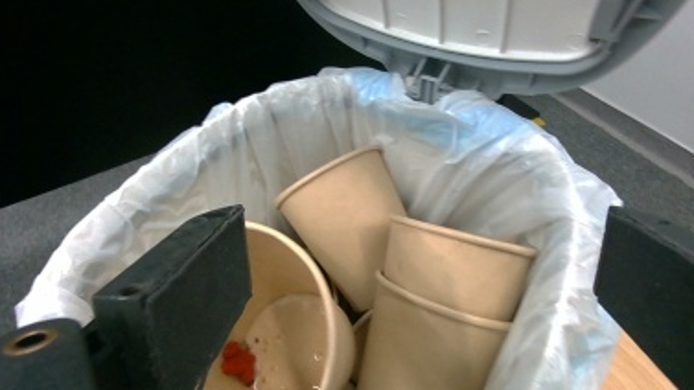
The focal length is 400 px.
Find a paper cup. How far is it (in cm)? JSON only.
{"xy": [462, 269], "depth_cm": 16.1}
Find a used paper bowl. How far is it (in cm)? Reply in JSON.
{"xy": [291, 326], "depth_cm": 19.4}
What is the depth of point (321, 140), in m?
0.256
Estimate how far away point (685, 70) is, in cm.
125.0
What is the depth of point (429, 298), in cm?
16.5
